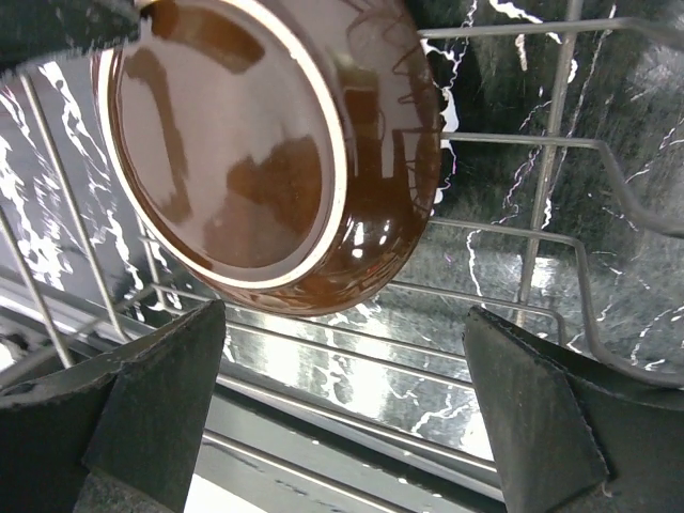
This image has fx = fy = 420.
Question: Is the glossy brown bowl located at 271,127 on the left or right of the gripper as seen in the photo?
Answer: Confirmed: left.

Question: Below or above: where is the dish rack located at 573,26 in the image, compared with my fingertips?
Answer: The dish rack located at 573,26 appears above the fingertips in the image.

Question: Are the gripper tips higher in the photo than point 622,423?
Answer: Yes.

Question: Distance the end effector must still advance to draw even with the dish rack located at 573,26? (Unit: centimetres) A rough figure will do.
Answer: 6 centimetres more.

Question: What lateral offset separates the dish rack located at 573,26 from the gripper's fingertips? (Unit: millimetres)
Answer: Estimate: 72 millimetres right.

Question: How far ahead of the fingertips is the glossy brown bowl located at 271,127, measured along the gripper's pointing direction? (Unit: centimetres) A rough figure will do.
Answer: Around 4 centimetres to go.

